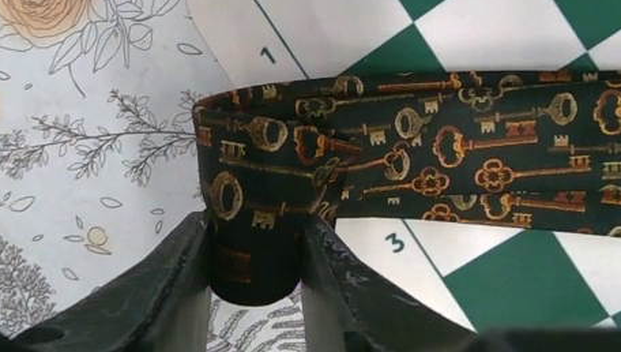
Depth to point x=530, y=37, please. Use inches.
That's 7.2 inches.
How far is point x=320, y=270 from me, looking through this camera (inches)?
Close to 4.1 inches.
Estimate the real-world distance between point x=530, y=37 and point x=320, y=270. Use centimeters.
Around 11.6 centimeters.
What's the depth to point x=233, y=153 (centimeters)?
12.5 centimeters.
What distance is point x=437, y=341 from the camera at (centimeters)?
Close to 7.3 centimeters.
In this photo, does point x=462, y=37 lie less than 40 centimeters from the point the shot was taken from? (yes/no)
yes
